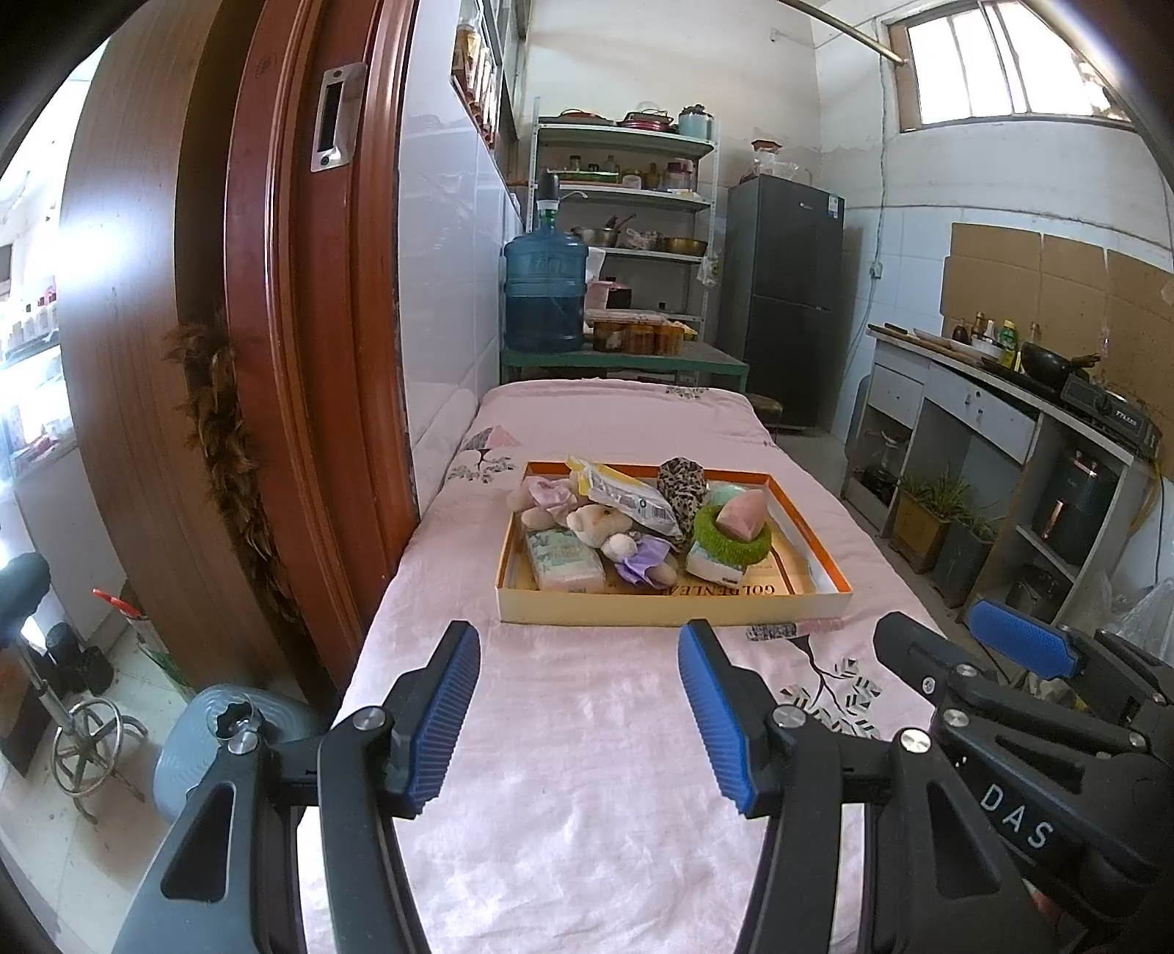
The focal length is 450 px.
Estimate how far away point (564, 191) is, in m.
1.962
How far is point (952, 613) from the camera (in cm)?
106.9
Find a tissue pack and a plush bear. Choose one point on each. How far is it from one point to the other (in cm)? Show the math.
Tissue pack: pixel (566, 561), depth ≈ 36.7 cm
Plush bear: pixel (602, 525), depth ≈ 37.6 cm
Offset in the image plane ≈ 4.2 cm
Depth offset = 37.6 - 36.7 = 0.9 cm
Straight-line distance = √(offset in the image plane² + depth offset²) = √(4.2² + 0.9²) = 4.3 cm
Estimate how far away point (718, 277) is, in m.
2.272
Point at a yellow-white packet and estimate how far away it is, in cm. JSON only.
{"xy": [624, 495], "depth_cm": 39.7}
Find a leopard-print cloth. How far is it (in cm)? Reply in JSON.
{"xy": [679, 481], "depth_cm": 45.0}
